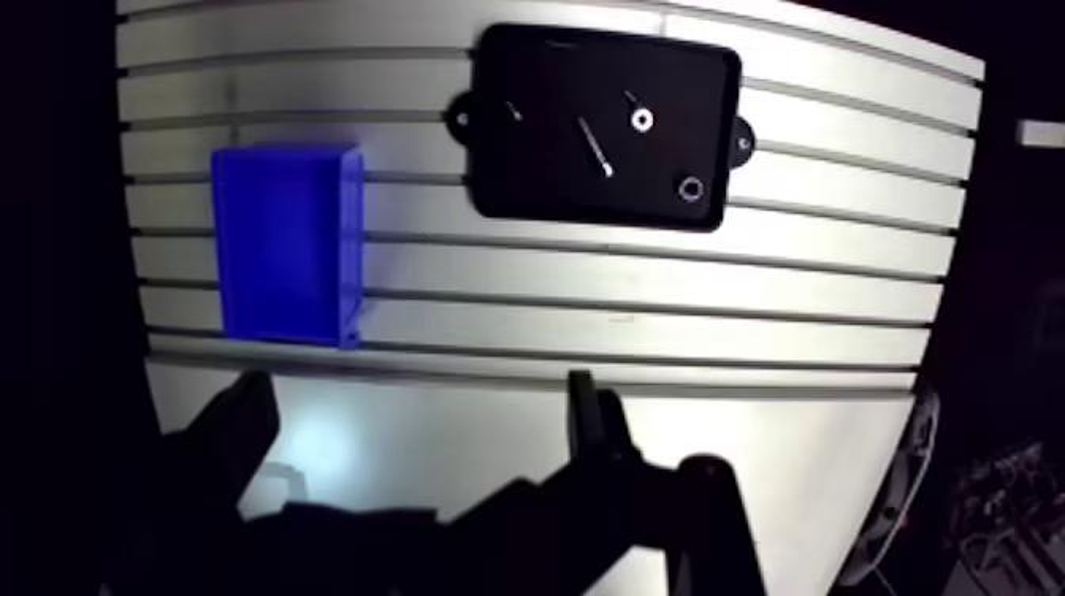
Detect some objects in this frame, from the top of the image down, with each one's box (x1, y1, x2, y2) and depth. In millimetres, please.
1. black plastic tray: [445, 24, 754, 231]; 450 mm
2. metal washer: [631, 108, 655, 133]; 448 mm
3. blue plastic bin: [212, 146, 363, 349]; 475 mm

